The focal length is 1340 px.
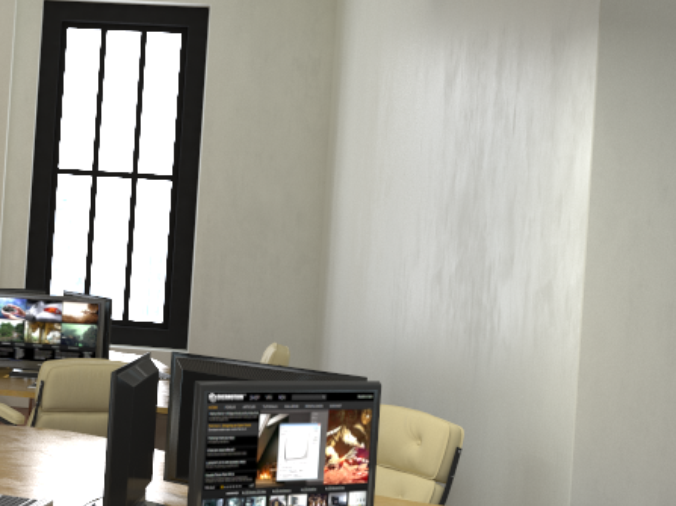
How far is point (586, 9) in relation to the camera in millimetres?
6409

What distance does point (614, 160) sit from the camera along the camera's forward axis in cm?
626

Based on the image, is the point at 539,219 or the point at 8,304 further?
the point at 8,304

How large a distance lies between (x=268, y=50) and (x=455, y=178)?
4951 mm

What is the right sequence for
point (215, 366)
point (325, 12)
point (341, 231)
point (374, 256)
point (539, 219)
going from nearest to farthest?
point (215, 366) < point (539, 219) < point (374, 256) < point (341, 231) < point (325, 12)

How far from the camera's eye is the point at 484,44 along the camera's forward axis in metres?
7.97

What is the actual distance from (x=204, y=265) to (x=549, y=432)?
6.73 meters

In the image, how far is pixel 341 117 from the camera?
12418mm

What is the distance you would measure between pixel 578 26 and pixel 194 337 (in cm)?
704

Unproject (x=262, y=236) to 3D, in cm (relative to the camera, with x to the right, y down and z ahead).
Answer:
(-70, -16, 1297)

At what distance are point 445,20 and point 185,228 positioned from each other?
15.7 ft

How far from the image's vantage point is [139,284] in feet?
67.6

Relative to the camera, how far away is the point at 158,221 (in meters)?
20.7

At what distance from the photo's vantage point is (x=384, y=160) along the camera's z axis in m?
10.4

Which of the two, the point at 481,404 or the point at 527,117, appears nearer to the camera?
the point at 527,117

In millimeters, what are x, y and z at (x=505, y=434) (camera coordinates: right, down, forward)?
(786, 893, 7164)

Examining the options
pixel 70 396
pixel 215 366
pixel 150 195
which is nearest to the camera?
pixel 215 366

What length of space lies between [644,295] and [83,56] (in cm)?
1499

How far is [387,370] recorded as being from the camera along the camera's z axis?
9891 mm

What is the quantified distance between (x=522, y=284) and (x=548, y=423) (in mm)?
783

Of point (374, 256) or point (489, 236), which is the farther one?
point (374, 256)

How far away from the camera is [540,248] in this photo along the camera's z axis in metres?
6.82

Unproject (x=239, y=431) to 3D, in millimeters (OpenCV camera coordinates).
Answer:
(-310, 573, 4405)
